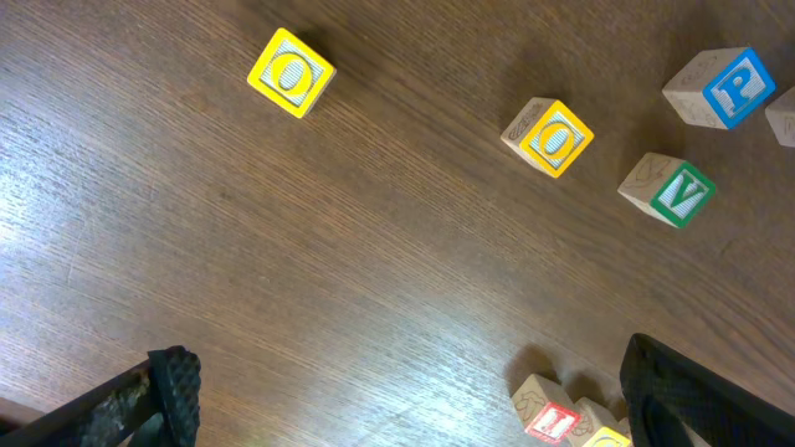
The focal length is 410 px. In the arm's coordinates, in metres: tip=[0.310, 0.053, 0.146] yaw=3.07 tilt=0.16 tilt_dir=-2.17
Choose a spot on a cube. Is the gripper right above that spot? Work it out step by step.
Cube: pixel (548, 135)
Spot straight below the gripper: (376, 198)
Offset right in the picture ~ 0.091 m
Offset up in the picture ~ 0.041 m
Picture right, in the arm's axes = (cos(yaw), sin(yaw)) = (cos(3.07), sin(3.07)) = (-0.997, 0.072)
Picture up, in the arm's axes = (-sin(yaw), cos(yaw)) = (-0.072, -0.997)
Move = offset right * picture right + offset up * picture up = 0.091 * (-0.997, 0.072) + 0.041 * (-0.072, -0.997) = (-0.094, -0.034) m
Goal = tip + move = (0.310, 0.053) + (-0.094, -0.034) = (0.216, 0.019) m
Length of the move = sqrt((-0.094)**2 + (-0.034)**2) = 0.100 m
Lined up (within 0.02 m)? 0.100 >= 0.02, so no
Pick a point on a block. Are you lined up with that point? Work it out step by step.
Block: pixel (722, 86)
Spot straight below the gripper: (376, 198)
Offset right in the picture ~ 0.183 m
Offset up in the picture ~ 0.066 m
Picture right, in the arm's axes = (cos(yaw), sin(yaw)) = (cos(3.07), sin(3.07)) = (-0.997, 0.072)
Picture up, in the arm's axes = (-sin(yaw), cos(yaw)) = (-0.072, -0.997)
Move = offset right * picture right + offset up * picture up = 0.183 * (-0.997, 0.072) + 0.066 * (-0.072, -0.997) = (-0.187, -0.053) m
Goal = tip + move = (0.310, 0.053) + (-0.187, -0.053) = (0.123, 0.000) m
Length of the move = sqrt((-0.187)**2 + (-0.053)**2) = 0.194 m
Lined up (within 0.02 m)? 0.194 >= 0.02, so no
